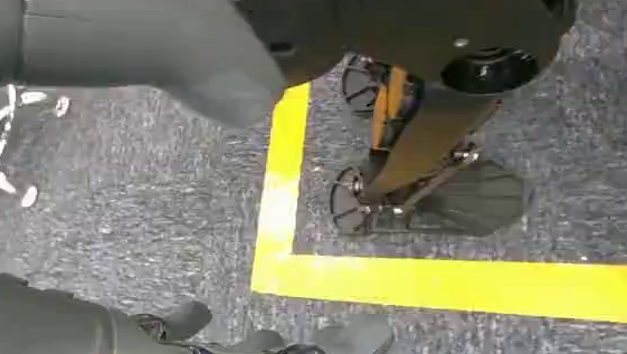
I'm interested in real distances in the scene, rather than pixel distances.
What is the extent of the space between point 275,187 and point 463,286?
318 millimetres

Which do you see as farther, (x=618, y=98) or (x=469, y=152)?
(x=618, y=98)

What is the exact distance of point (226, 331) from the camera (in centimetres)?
72.9

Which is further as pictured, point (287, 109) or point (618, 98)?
point (287, 109)

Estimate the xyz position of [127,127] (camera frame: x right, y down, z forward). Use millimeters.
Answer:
(-372, -99, 941)

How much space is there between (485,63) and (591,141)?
0.400m

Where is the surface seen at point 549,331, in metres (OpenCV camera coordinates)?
(0.269, 0.178, 0.573)

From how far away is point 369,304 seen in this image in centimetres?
66.0

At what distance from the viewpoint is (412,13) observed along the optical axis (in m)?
0.238

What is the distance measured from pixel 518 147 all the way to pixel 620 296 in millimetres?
207

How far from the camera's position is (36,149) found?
40.56 inches

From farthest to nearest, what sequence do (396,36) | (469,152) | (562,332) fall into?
(562,332) > (469,152) > (396,36)

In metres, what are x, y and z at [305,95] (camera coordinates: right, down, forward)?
(-0.016, -0.133, 0.810)

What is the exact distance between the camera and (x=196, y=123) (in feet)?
2.893

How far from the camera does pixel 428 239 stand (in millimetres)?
657

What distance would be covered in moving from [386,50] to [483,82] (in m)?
0.075

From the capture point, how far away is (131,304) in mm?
814

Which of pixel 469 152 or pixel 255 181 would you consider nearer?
pixel 469 152

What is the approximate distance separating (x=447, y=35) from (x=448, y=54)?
18 mm

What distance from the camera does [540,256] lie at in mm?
601

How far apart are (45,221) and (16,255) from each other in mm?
103

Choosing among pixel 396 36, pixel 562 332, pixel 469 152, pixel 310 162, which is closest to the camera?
pixel 396 36

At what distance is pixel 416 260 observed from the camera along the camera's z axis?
25.77 inches
